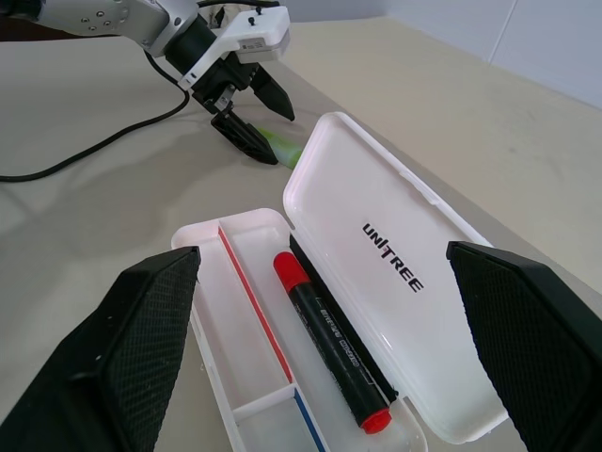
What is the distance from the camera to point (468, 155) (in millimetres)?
415

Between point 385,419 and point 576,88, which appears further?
point 576,88

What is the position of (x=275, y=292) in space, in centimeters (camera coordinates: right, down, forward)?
(-1.5, 4.5, 25.5)

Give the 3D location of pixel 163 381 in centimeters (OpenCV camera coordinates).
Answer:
(-2.7, 3.2, 7.5)

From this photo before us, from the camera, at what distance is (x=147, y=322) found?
68 mm

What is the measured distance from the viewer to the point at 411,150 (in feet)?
1.34

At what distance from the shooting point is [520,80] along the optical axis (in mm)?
596

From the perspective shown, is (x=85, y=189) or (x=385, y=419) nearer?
(x=385, y=419)

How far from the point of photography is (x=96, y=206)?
0.969ft

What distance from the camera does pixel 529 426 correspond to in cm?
6.8

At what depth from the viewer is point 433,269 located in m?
0.19

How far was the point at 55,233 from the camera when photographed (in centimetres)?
27.2

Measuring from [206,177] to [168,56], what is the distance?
0.11m

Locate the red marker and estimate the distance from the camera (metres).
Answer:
[324,339], 0.221 metres

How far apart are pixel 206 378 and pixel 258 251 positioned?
9.9cm

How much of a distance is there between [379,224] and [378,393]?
0.09m

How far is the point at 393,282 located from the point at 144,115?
326mm
